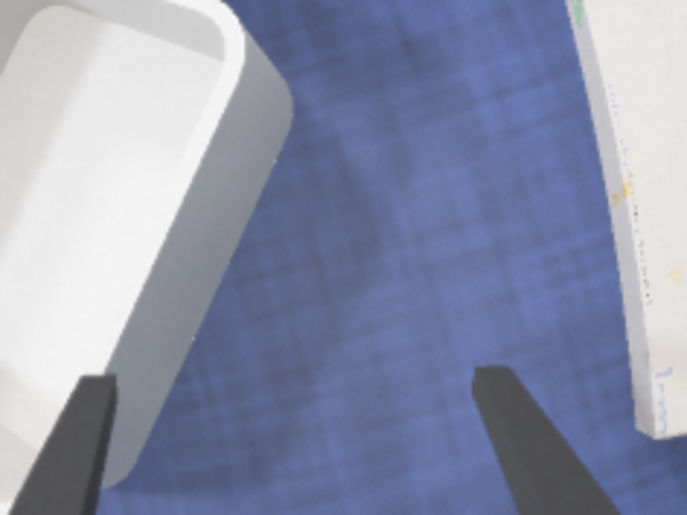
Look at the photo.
measured depth of the tray at column 36, row 208 (inches): 8.3
lens-to-spot at pixel column 452, row 434 distance (inches): 7.5
the spot at pixel column 100, row 365 camera distance (inches): 6.2
estimated depth of the spot at pixel column 510, row 306 (inches): 7.5
the spot at pixel column 202, row 510 camera distance (inches): 7.8
the spot at pixel column 91, row 187 vs the spot at pixel column 656, row 277 farther: spot at pixel column 91, row 187
the spot at pixel column 522, row 210 depth value (inches): 7.6
